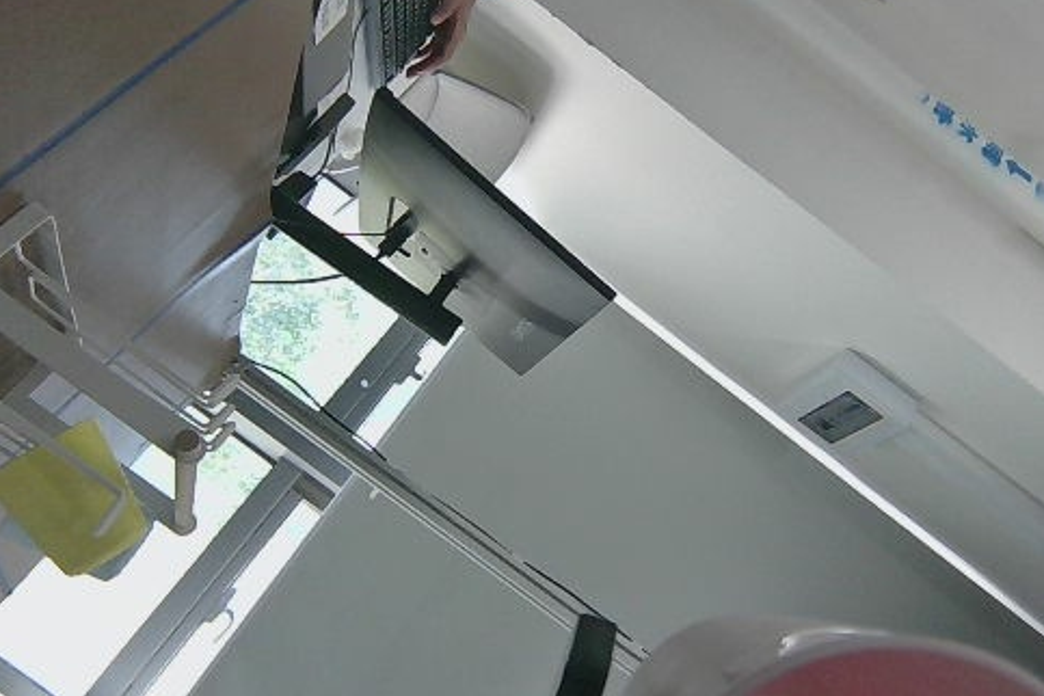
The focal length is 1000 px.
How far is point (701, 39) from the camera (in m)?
2.41
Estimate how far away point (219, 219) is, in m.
0.94
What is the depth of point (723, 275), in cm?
266.4
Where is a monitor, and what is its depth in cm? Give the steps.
Location: (450, 230)
Edge pixels: (361, 152), (567, 336)
Size in pixels = √((567 − 361)² + (336 − 152)²) = 276 px
Real size ≈ 31.4 cm
Depth = focal length × real size ÷ size in pixels = 1000 × 31.4 ÷ 276 = 113.8 cm
